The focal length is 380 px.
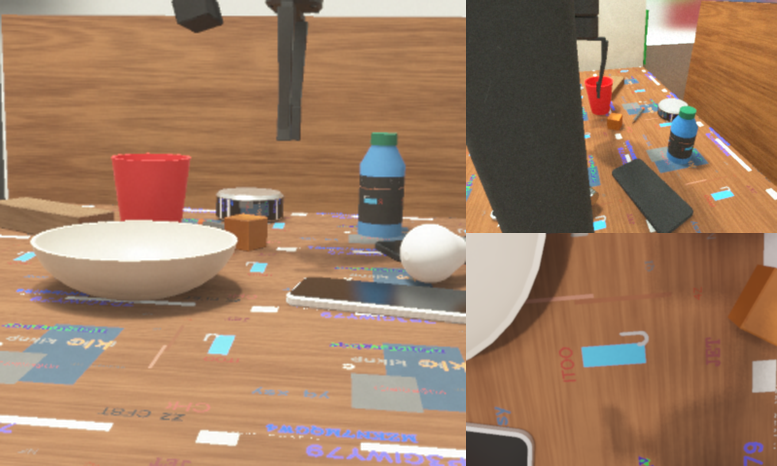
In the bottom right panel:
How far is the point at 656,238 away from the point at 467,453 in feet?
0.583

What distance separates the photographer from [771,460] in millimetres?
239

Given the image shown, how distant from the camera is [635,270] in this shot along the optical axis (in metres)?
0.215

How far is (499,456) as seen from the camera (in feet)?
0.794

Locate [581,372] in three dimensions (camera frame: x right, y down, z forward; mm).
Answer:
(-25, 14, 232)

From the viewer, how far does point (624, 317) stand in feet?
0.728

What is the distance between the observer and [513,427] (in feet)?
0.804

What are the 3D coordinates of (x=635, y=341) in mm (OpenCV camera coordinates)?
(8, -4, 225)

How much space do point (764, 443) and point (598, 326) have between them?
12.6cm

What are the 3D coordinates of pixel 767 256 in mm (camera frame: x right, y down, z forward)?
(79, -50, 208)

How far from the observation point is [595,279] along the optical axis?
0.217m

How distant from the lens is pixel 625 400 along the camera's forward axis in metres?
0.235

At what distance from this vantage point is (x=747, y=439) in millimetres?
237

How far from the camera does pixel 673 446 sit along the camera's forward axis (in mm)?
241
